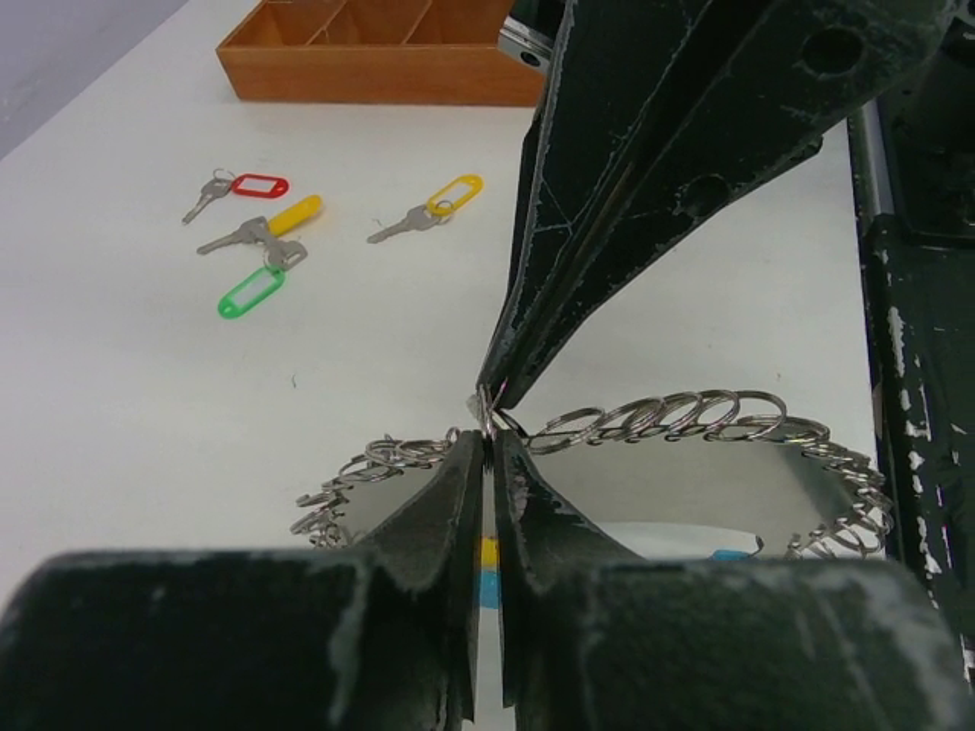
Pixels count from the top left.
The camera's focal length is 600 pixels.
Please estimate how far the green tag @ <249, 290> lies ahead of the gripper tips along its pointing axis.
20.6 centimeters

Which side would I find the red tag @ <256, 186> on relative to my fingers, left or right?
Left

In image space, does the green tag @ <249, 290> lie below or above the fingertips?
Above

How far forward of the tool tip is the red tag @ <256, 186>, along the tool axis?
31.7 centimeters

